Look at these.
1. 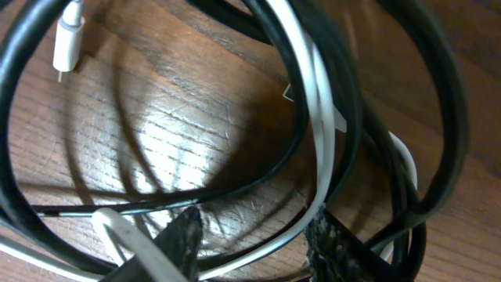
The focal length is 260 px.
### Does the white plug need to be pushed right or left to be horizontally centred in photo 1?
right

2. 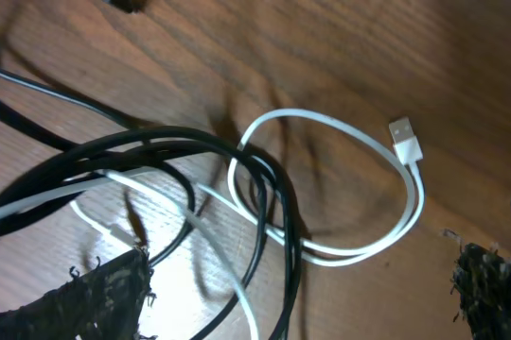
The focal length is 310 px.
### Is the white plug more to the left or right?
right

